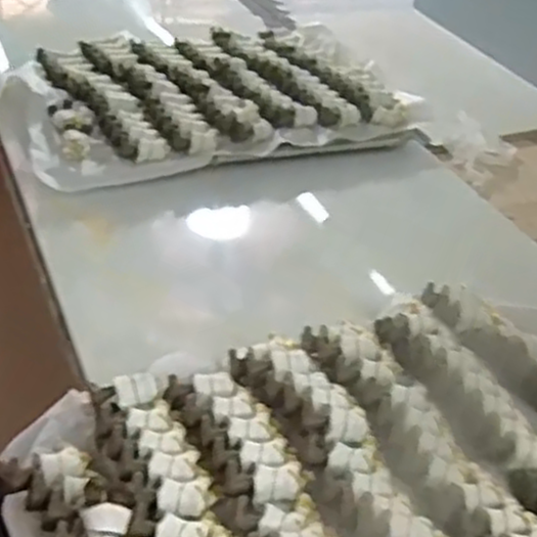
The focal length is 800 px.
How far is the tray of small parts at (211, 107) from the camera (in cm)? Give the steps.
Edge pixels: (25, 155), (417, 97)
Actual size ≈ 40.3 cm
Apparent size = √((417 − 25)² + (155 − 97)²) = 396 px
Distance from the camera = focal length × actual size / apparent size = 800 × 40.3 / 396 = 81.4 cm
